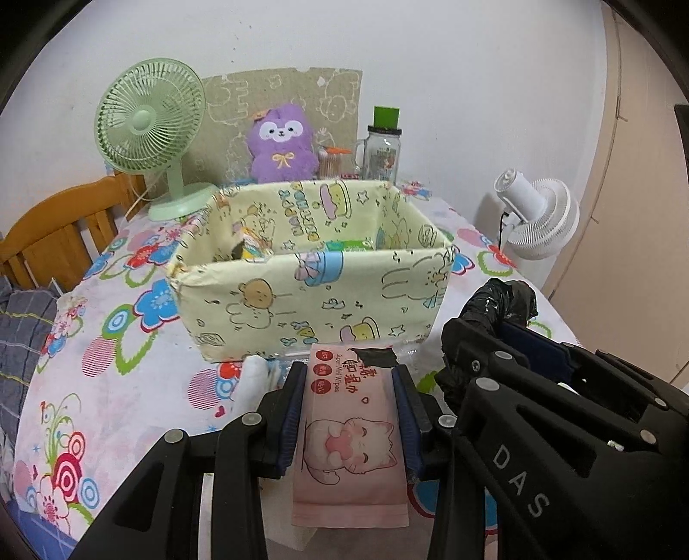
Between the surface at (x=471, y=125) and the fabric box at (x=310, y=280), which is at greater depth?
The surface at (x=471, y=125)

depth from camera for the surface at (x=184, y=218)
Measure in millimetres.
413 mm

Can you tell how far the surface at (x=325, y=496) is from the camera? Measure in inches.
3.0 in

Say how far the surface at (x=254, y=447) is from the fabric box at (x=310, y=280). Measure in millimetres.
103 mm

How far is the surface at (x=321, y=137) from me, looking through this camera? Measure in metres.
0.547 m

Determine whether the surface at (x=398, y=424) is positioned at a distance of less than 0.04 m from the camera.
No

